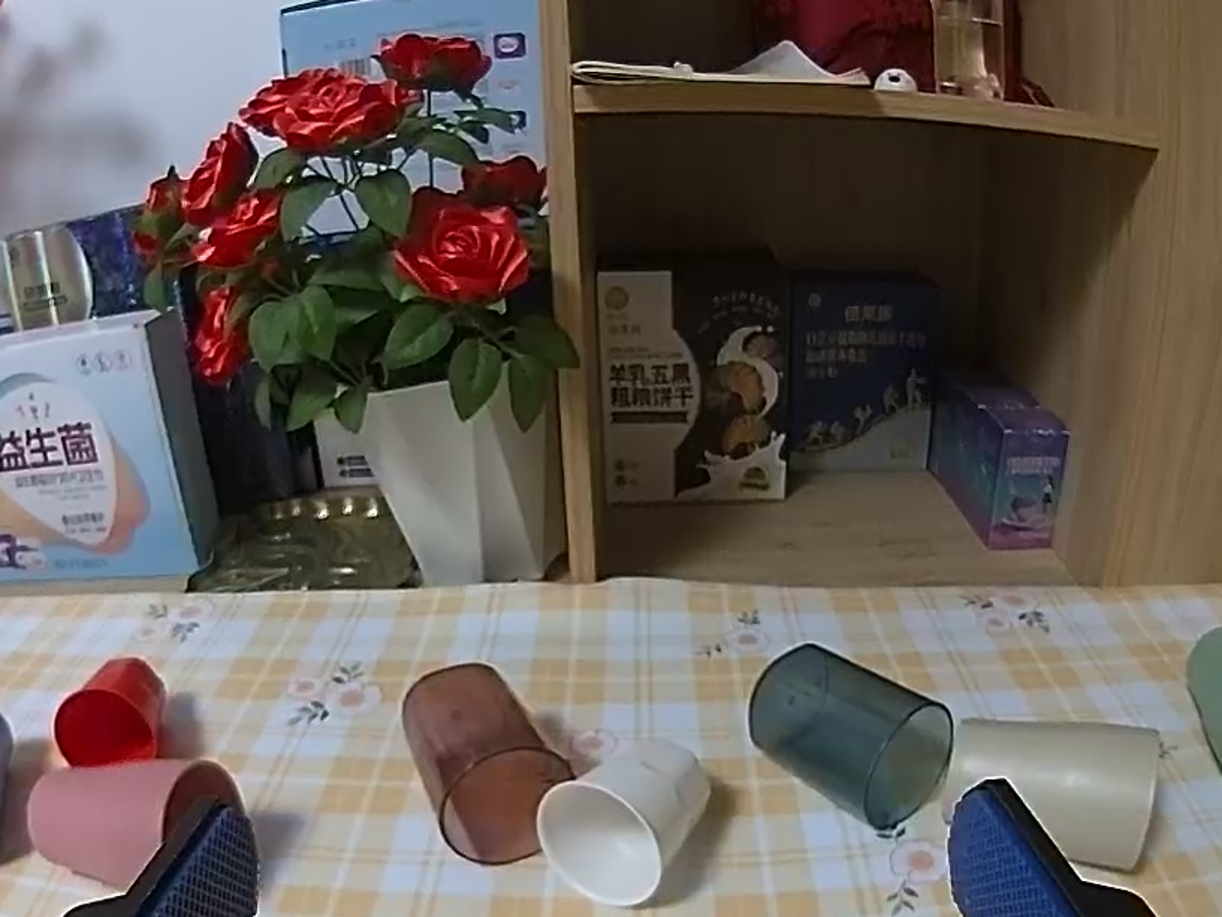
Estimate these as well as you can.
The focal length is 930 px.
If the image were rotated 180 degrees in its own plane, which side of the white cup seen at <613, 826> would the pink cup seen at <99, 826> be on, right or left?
right
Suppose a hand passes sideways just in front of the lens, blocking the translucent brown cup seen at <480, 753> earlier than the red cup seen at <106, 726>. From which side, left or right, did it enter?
right
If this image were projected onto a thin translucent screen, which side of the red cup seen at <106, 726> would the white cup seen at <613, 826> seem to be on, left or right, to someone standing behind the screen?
left
